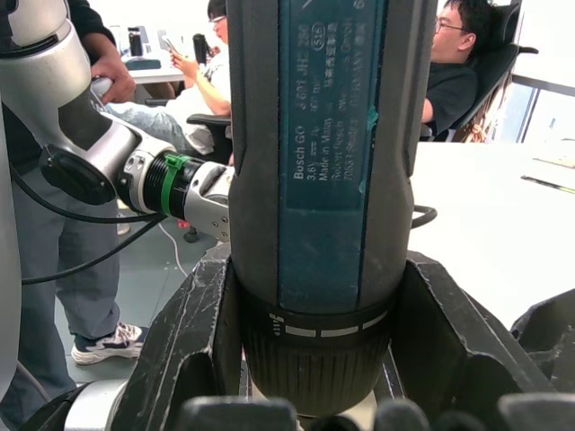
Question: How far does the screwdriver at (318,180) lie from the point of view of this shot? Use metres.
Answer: about 0.061 m

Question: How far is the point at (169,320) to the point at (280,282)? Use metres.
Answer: about 0.021 m

